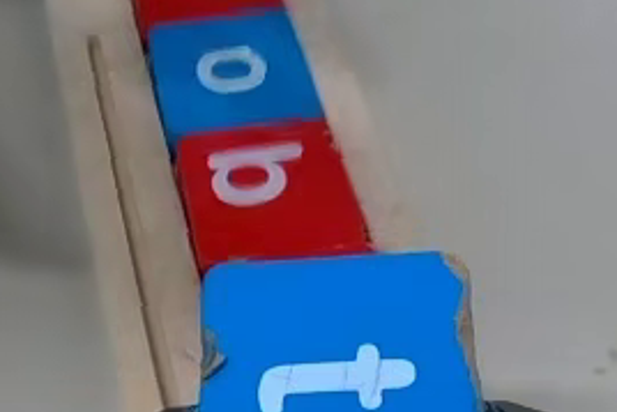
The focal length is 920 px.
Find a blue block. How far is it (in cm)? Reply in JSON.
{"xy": [339, 406], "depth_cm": 9.7}
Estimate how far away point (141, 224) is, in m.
0.178
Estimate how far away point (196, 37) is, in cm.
19.0
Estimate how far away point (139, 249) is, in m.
0.176
